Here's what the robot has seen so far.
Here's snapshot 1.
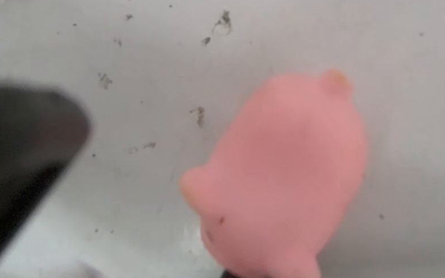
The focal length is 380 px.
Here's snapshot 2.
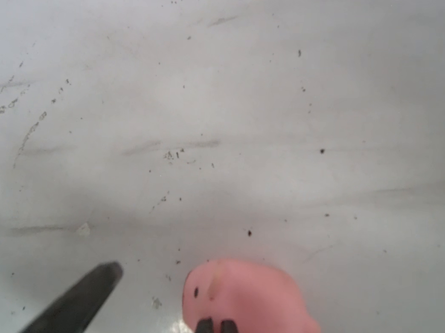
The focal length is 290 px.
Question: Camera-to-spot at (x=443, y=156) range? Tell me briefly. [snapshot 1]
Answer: The camera is 3.5 inches from the spot at (x=443, y=156).

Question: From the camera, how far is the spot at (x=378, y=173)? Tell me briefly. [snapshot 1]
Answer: Looks like 3.7 inches.

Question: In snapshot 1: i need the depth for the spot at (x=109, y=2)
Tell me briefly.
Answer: 4.3 inches or so.

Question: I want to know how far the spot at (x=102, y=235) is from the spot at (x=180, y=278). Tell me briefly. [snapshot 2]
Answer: They're about 1.6 inches apart.

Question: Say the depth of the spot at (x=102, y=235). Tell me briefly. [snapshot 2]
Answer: I'd say 5.0 inches.

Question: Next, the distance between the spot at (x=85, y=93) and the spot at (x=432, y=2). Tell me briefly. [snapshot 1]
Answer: It comes to 3.8 inches.

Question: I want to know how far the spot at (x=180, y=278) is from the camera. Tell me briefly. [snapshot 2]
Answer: I'd say 4.7 inches.

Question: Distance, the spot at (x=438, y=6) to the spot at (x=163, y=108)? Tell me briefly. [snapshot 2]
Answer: Somewhere around 4.6 inches.

